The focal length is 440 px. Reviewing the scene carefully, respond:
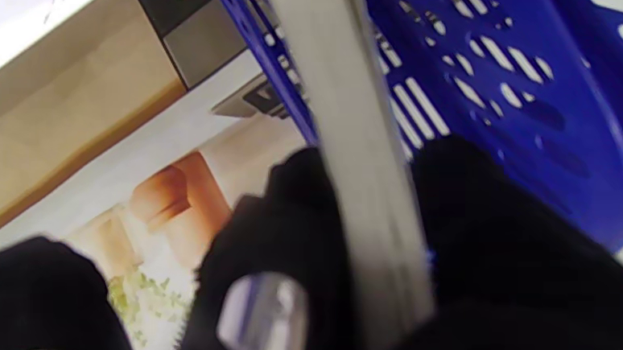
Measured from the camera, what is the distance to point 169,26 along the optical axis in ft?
1.543

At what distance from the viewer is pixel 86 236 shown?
459 millimetres

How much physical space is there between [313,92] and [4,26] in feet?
1.002

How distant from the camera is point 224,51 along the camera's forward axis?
460 millimetres

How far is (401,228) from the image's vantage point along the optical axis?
0.220 ft

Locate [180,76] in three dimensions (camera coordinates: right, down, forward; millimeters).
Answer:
(-143, -107, 465)

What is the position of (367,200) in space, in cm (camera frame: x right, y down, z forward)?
(0.8, 0.4, 6.7)

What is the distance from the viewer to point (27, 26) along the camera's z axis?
283 mm

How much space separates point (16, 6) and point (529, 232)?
1.047 ft

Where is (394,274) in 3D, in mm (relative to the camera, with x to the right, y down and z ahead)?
(12, 15, 68)

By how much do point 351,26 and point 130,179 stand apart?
1.465 ft

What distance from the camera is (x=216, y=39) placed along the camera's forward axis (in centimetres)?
46.2

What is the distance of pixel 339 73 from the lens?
0.207ft

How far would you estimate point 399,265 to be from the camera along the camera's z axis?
0.068 meters

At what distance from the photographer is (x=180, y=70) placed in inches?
18.33
